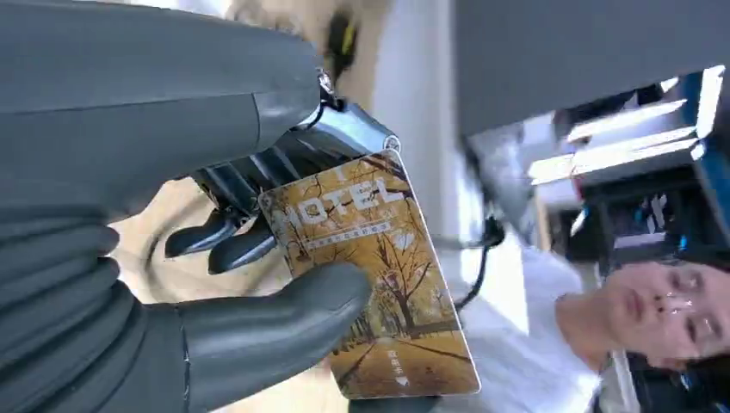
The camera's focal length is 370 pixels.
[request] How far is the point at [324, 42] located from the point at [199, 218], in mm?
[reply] It's about 466mm.
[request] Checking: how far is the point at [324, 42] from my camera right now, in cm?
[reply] The depth is 71.1cm.
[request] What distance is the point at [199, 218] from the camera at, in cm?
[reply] It's 39.9cm away.
